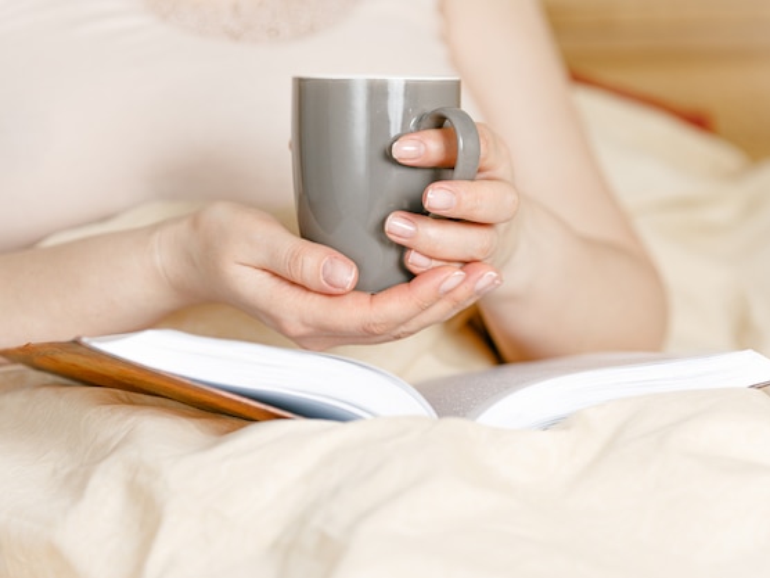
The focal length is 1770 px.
> Quick check: width of the gray mug located at x=367, y=165?
(a) 9 centimetres
(b) 15 centimetres
a
> What is the distance between the camera and the gray mug located at x=367, y=165?
(a) 167 centimetres
(b) 23 centimetres
(c) 86 centimetres
(d) 45 centimetres
c
